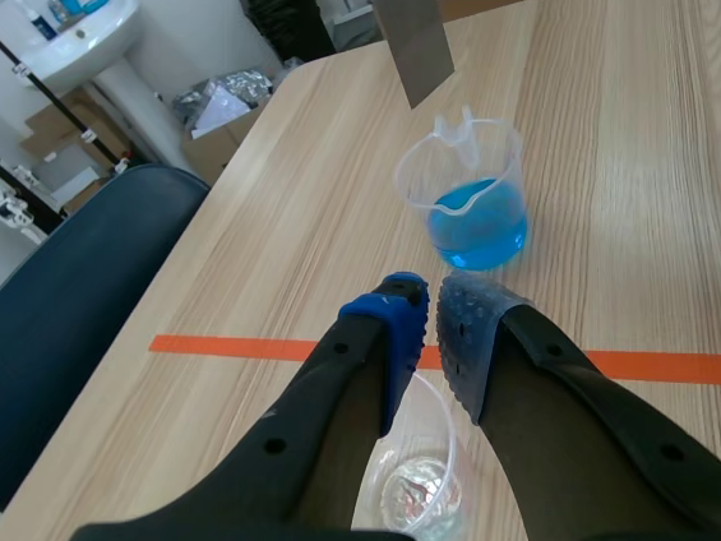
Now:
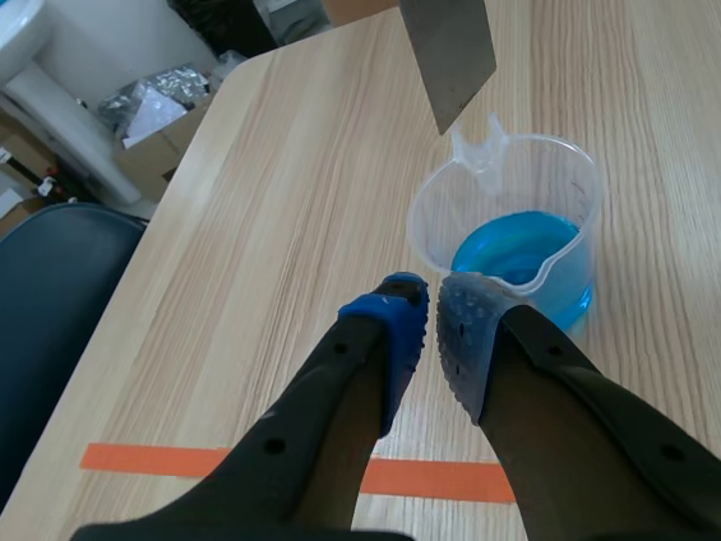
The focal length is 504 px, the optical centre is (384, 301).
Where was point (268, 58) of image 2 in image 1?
[321, 64]
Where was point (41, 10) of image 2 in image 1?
[135, 14]
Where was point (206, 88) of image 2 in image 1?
[269, 90]
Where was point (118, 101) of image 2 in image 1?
[190, 96]
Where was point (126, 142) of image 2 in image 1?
[194, 133]
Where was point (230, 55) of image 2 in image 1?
[294, 61]
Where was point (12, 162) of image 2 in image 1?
[96, 142]
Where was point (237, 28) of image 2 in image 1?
[303, 38]
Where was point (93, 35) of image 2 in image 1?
[175, 36]
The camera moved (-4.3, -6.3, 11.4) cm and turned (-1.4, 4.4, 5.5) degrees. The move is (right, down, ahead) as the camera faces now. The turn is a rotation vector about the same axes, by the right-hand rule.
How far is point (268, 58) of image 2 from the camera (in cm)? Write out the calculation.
Match in image 1: (321, 64)
Lens distortion: small
Without the rotation = (321, 64) rotated by (1.4, -4.4, -5.5) degrees = (257, 54)
Shift in x = 257 - 268 = -11 px
Pixels from centre = 257 - 384 = -127 px
Depth = (focal length * move right - pixels from centre * move ahead) / shift = (504 * (-4.3) - (-127) * 11.4) / (-11) = (-2167.2 - (-1447.8)) / (-11) = -719.4 / (-11) = 65.4 cm
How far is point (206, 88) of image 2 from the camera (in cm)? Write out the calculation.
Match in image 1: (269, 90)
Lens distortion: small
Without the rotation = (269, 90) rotated by (1.4, -4.4, -5.5) degrees = (205, 85)
Shift in y = 85 - 88 = -3 px, too small to triangulate
Depth by eye ≈ 212.6 cm
